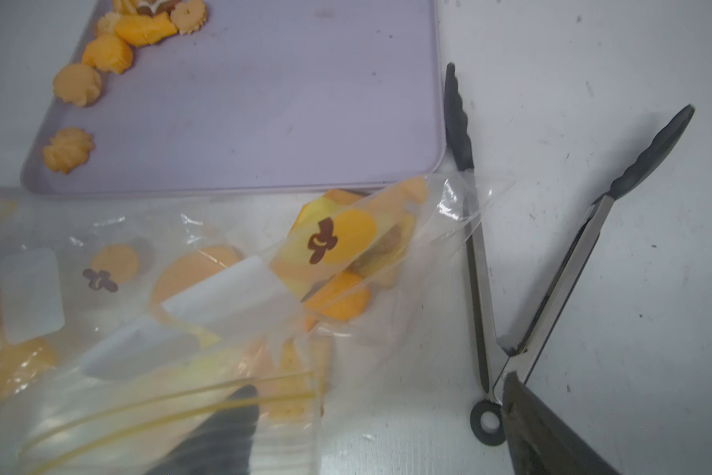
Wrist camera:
Which image direction, left or right, takes a centred tool toward the yellow zip strip near (229, 404)?
left

Which way should the gripper drift, left or right, to steer clear of the yellow zip strip near (229, 404)?
right

